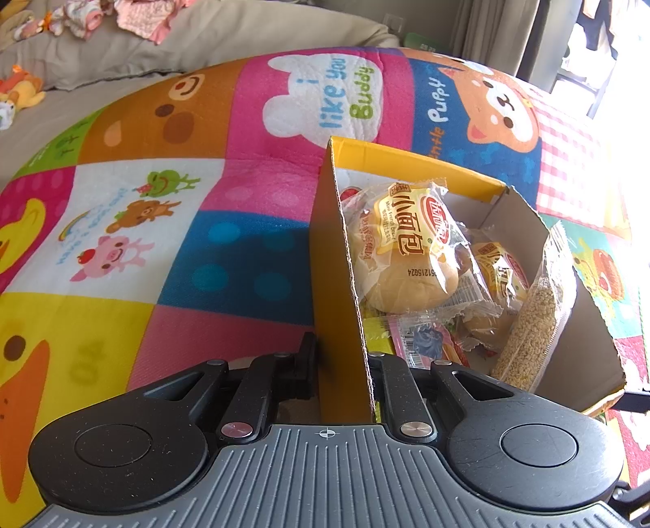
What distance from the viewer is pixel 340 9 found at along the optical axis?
742 millimetres

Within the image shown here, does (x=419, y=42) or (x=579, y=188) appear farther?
(x=419, y=42)

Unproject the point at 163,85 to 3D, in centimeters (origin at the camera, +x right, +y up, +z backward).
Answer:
(-19.7, 21.8, -27.6)

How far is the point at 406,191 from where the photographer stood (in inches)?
6.09

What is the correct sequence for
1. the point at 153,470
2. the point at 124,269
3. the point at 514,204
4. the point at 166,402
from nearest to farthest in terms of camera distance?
the point at 153,470 < the point at 166,402 < the point at 124,269 < the point at 514,204

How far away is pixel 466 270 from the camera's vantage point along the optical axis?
0.16 m

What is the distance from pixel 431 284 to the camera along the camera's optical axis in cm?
14.0

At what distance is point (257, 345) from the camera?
0.15 m

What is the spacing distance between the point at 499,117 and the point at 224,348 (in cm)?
39.7

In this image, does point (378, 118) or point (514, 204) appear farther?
point (378, 118)

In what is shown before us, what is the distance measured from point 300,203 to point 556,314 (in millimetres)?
201

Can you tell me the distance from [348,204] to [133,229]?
0.17 metres

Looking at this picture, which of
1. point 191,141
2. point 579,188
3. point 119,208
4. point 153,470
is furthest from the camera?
point 579,188

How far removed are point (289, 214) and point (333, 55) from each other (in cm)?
23.0

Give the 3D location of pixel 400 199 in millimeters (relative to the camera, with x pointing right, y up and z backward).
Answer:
(38, 36, -152)

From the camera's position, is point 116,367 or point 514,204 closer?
point 116,367

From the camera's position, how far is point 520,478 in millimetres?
39

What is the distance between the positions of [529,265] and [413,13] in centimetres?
114.0

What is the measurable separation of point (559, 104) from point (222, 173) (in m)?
0.53

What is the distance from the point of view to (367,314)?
0.16m

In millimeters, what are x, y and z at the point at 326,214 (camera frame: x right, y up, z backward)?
(-1, 27, -152)

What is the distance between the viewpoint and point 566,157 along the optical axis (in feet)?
1.08

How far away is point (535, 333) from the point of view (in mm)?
126
